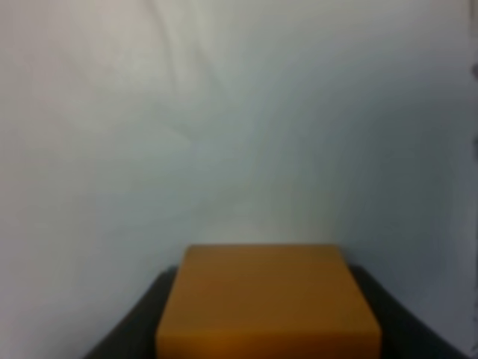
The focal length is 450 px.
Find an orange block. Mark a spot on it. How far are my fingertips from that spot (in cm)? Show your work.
Where the fingertips would meet: pixel (250, 293), depth ≈ 12.0 cm
Orange block: pixel (244, 302), depth ≈ 11.1 cm
Ahead = object depth − fingertip depth = 11.1 − 12.0 = -0.9 cm
Right of the fingertips ≈ -0.2 cm
Down from the fingertips ≈ 0.0 cm
Straight-line distance = √(ahead² + right² + down²) = √((-0.9)² + (-0.2)² + 0.0²) = 0.9 cm
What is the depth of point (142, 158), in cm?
12.9
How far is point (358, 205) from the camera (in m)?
0.135
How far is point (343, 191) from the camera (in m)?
0.134
